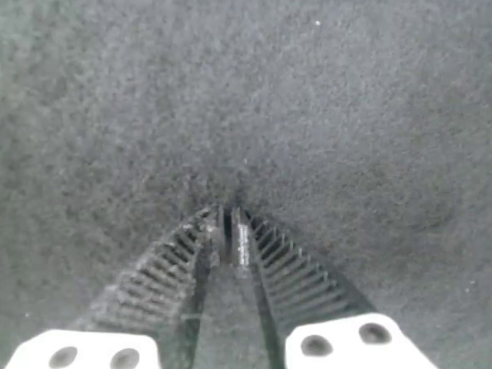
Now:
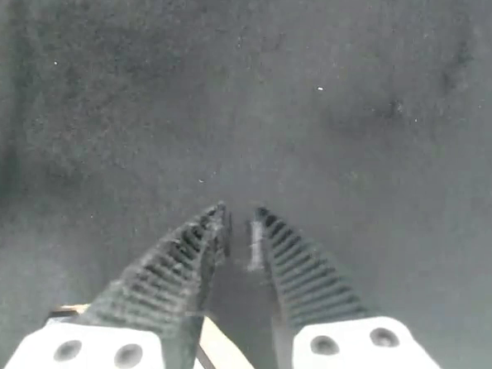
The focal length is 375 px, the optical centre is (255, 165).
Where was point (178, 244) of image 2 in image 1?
on the gripper
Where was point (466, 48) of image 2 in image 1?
out of view
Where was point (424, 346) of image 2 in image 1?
out of view
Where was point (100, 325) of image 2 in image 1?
on the gripper
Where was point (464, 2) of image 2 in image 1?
out of view
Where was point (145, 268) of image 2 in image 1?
on the gripper
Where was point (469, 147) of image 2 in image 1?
out of view
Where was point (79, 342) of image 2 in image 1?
on the gripper
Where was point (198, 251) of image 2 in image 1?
on the gripper
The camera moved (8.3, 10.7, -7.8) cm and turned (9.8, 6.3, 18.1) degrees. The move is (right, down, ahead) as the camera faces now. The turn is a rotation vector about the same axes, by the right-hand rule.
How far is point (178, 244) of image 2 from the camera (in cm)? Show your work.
In image 1: it moves with the camera, so can't triangulate
Depth by eye ≈ 10.5 cm
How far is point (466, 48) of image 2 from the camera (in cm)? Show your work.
In image 1: out of view, so can't triangulate
Depth by eye ≈ 22.8 cm
